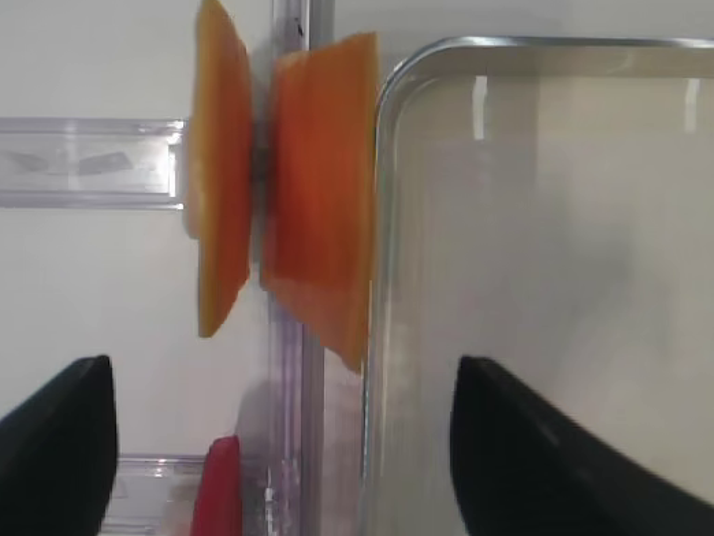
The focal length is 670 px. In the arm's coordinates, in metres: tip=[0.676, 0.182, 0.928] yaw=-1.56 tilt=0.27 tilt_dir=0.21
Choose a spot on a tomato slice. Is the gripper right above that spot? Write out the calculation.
Tomato slice: at (214, 512)
Going straight down, the gripper lands at: (293, 287)
Gap right in the image ≈ -0.027 m
Gap up in the image ≈ -0.076 m
Image right, in the arm's axes = (cos(yaw), sin(yaw)) = (cos(-1.56), sin(-1.56)) = (0.011, -1.000)
Image up, in the arm's axes = (-sin(yaw), cos(yaw)) = (1.000, 0.011)
Move = gap right * image right + gap up * image up = -0.027 * (0.011, -1.000) + (-0.076) * (1.000, 0.011) = (-0.076, 0.026) m
Target = tip + move = (0.676, 0.182) + (-0.076, 0.026) = (0.600, 0.208) m
Length of the move = sqrt((-0.076)^2 + 0.026^2) = 0.080 m
Lined up (within 0.02 m)? 0.080 >= 0.02, so no
